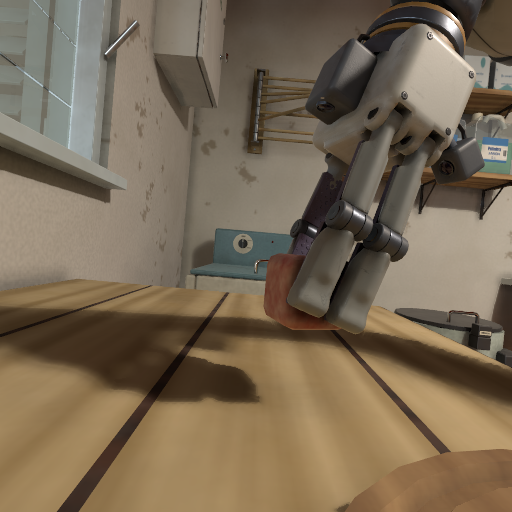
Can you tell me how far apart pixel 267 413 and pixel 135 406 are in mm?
70

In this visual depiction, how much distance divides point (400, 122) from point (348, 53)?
5.1 cm

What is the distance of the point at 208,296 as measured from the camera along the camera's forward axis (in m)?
0.564

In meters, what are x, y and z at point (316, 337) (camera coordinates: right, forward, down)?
(0.065, 0.349, 0.087)

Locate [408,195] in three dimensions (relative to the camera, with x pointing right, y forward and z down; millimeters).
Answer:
(82, 176, -33)

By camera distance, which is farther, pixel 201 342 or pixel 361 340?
pixel 361 340

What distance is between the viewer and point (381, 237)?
16.7 cm

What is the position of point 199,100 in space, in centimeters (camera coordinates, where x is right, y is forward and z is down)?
(-22.1, 127.5, -60.8)

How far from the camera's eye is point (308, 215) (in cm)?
23.0

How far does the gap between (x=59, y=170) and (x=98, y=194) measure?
0.148m

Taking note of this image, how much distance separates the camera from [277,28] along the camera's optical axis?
5.146 feet

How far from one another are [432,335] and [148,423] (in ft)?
1.230

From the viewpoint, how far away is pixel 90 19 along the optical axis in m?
0.728

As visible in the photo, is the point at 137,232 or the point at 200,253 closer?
the point at 137,232

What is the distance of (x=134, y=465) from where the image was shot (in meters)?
0.127

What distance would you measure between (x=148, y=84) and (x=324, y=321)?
102.8cm

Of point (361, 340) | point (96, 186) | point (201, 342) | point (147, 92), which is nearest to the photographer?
point (201, 342)

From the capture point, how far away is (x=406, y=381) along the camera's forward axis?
0.797 ft

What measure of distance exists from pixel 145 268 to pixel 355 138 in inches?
39.37

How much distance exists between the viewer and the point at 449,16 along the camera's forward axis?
0.613ft

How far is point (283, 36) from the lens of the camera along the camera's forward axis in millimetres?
1569

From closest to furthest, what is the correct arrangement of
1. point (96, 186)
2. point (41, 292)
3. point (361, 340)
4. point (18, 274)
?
point (361, 340), point (41, 292), point (18, 274), point (96, 186)

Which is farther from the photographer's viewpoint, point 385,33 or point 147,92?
point 147,92
